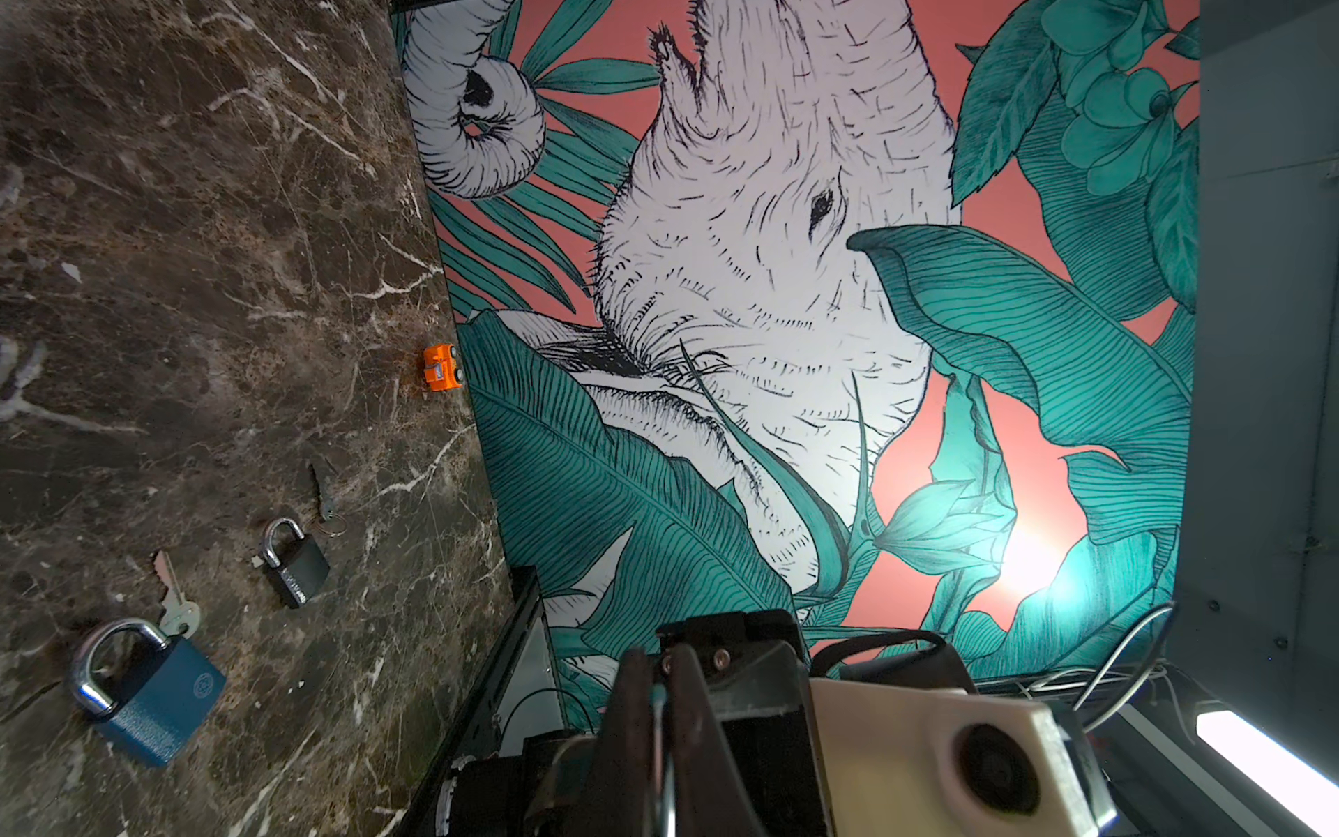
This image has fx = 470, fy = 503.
- the black padlock near (300, 573) end-to-end length: 5.0 centimeters
- viewer distance to the blue padlock near (155, 707): 20.4 centimeters
- distance from camera to the key near (183, 614): 23.0 centimeters
